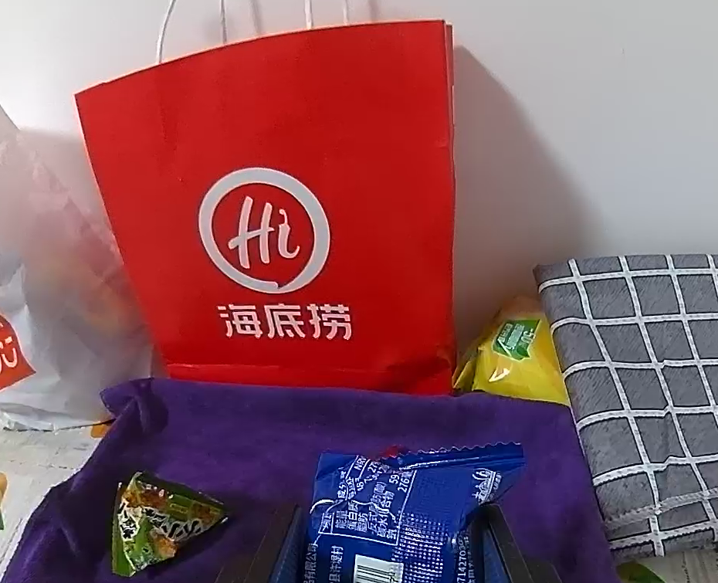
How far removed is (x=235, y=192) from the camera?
0.274 meters

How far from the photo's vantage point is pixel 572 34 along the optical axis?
29.6 centimetres

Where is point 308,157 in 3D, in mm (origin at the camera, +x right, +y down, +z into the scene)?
(-28, -76, 258)

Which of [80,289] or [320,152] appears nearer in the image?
[320,152]

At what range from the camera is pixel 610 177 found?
345 mm

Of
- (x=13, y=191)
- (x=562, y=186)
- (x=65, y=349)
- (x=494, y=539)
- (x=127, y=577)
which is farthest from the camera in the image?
(x=562, y=186)

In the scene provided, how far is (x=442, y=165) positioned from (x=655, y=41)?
0.226 m

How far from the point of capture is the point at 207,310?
32.6 centimetres

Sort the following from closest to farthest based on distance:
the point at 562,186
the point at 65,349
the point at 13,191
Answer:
the point at 13,191 < the point at 65,349 < the point at 562,186

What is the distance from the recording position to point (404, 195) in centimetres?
26.3

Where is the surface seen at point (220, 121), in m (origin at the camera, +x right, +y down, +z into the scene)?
(-0.078, -0.100, 0.253)

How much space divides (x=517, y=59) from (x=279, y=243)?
0.221m

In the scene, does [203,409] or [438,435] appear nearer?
[438,435]

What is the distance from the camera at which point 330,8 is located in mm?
313

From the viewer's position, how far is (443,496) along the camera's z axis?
0.099m

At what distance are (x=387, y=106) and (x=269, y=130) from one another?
6.5 centimetres

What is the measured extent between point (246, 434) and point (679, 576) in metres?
0.318

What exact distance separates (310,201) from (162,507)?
19.5 centimetres

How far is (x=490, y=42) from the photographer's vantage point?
1.022 feet

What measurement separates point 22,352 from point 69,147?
19.7cm

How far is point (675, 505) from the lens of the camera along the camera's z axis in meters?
0.212

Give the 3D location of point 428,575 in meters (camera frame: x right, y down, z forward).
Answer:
(0.015, 0.060, 0.088)

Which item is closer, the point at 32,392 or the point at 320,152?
the point at 320,152
